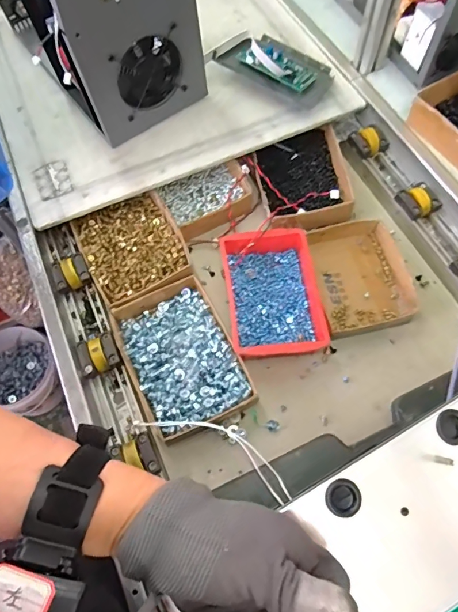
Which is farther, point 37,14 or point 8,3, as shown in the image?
point 8,3

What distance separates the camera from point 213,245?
2.362 ft

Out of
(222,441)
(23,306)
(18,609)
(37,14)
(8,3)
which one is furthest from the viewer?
(23,306)

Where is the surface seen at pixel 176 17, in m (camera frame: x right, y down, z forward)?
(-0.076, -0.421, 0.620)

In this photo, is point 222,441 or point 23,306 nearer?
point 222,441

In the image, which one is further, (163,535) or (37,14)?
(37,14)

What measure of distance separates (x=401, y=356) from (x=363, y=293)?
112 mm

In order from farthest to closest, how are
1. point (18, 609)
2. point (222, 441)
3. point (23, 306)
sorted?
1. point (23, 306)
2. point (222, 441)
3. point (18, 609)

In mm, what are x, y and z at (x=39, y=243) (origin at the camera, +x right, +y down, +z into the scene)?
(-313, -103, 702)

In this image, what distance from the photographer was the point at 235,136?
2.412 ft

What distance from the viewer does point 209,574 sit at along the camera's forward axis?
0.227 m

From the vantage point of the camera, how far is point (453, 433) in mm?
321

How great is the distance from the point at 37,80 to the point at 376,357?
0.783m

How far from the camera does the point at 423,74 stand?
714 millimetres

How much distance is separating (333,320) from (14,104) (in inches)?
27.62

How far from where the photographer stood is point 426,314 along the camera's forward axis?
2.177ft

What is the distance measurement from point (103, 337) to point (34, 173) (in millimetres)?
328

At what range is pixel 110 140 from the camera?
736mm

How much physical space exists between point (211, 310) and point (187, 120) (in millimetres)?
357

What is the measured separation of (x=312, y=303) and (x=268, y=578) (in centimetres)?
47.2

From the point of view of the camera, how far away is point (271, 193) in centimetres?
73.6

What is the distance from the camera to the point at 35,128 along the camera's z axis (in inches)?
30.85

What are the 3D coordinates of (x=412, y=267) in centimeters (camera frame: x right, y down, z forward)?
(29.8, -6.2, 68.9)
